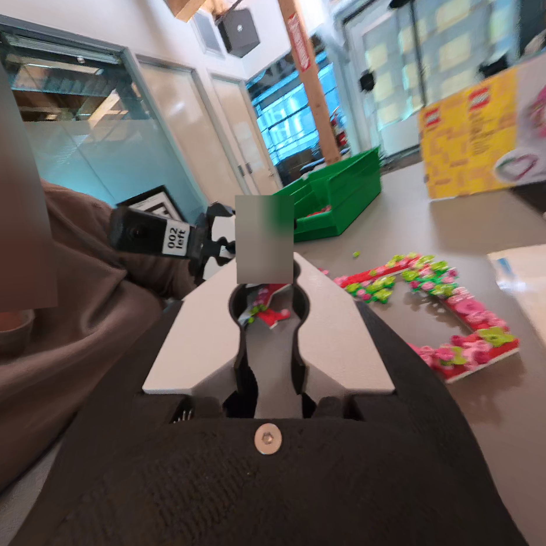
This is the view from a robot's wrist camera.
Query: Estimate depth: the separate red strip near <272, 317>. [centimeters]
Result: 27.4 centimeters from the camera.
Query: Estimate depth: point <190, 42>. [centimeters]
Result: 291.7 centimeters from the camera.
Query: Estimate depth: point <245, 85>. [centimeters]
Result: 418.2 centimeters from the camera.
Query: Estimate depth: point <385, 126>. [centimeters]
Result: 499.4 centimeters from the camera.
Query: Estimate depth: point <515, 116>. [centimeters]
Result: 30.0 centimeters from the camera.
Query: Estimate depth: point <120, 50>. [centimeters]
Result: 212.3 centimeters from the camera.
